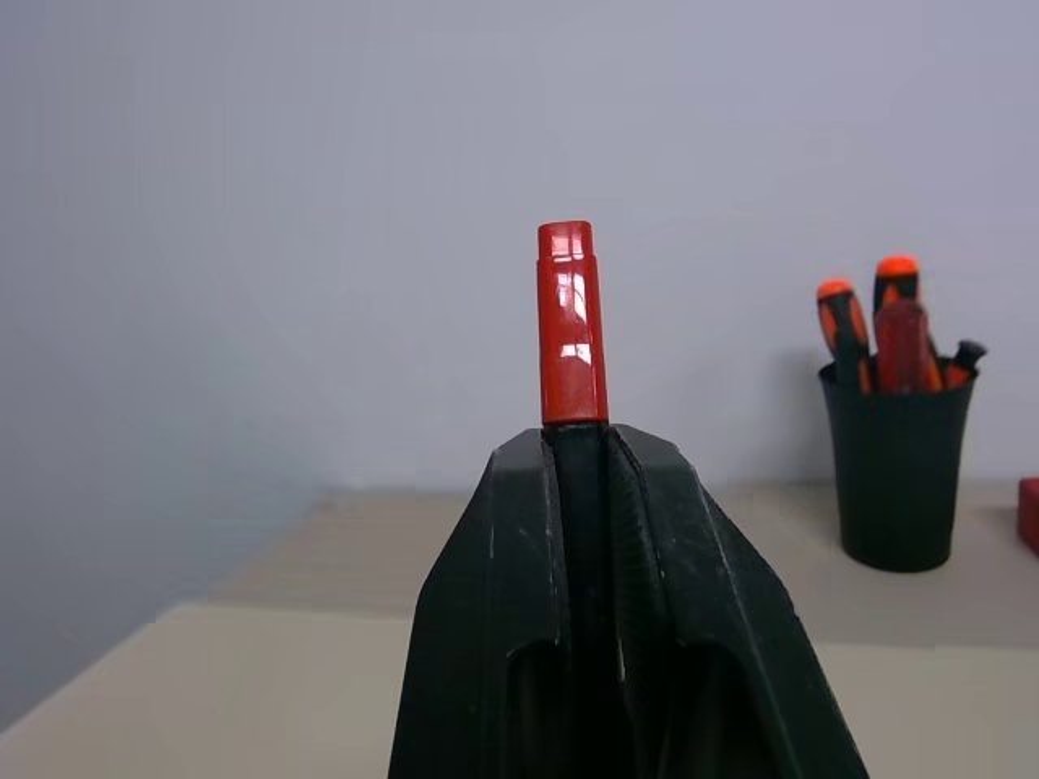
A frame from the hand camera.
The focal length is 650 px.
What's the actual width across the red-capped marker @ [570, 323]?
0.4 in

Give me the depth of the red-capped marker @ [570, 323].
4.1 in

